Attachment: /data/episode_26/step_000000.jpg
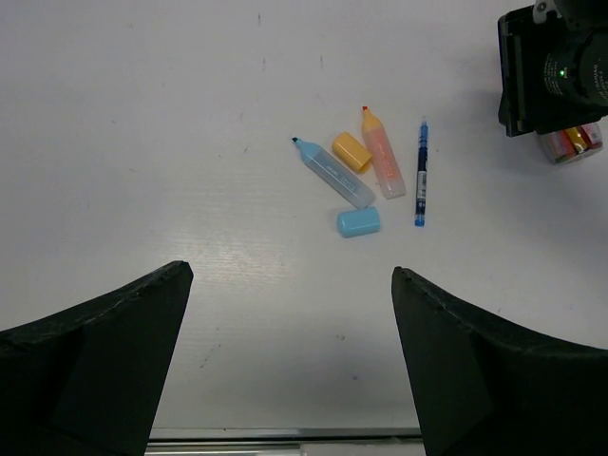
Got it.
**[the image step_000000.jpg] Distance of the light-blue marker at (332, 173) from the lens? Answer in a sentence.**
The picture puts the light-blue marker at (332, 173) at a depth of 37.7 centimetres.

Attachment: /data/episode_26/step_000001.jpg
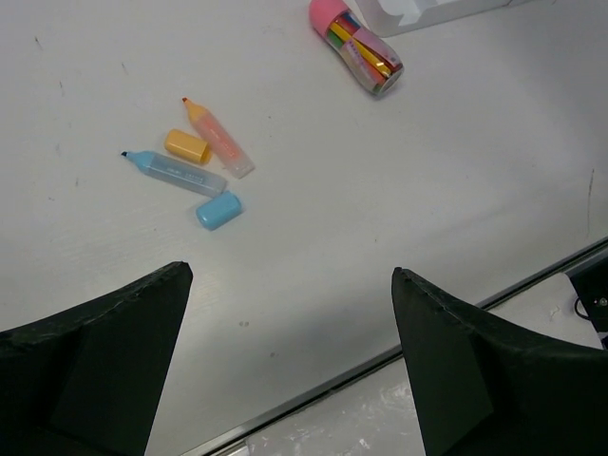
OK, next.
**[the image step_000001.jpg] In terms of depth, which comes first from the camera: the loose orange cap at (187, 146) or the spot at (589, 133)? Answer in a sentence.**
Between the spot at (589, 133) and the loose orange cap at (187, 146), the nearer to the camera turns out to be the loose orange cap at (187, 146).

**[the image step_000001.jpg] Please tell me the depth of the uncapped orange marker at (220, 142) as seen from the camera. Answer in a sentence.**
Seen from the camera, the uncapped orange marker at (220, 142) lies at a depth of 38.1 centimetres.

